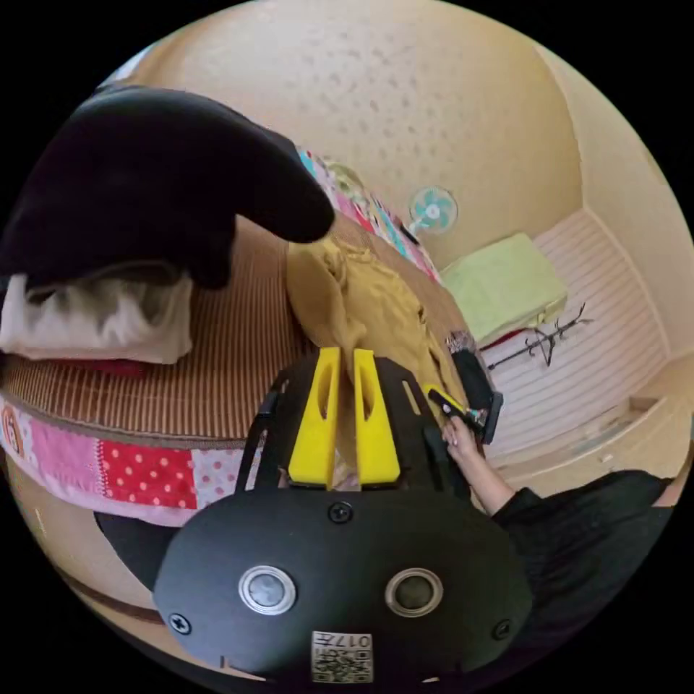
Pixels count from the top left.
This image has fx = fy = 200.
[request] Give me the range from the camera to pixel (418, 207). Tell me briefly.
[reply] 1.30 m or so.
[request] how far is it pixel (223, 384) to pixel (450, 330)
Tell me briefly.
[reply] Roughly 1.10 m in a straight line.
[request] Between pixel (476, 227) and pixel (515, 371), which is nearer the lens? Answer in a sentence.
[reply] Pixel (476, 227) is in front.
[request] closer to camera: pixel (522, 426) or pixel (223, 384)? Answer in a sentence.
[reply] Pixel (223, 384) is the nearer one.
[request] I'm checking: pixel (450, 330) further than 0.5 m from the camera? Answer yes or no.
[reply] Yes
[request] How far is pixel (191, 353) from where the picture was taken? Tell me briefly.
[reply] 0.21 m from the camera.
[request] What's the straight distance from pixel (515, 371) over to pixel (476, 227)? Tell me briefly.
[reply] Estimated: 1.74 m.
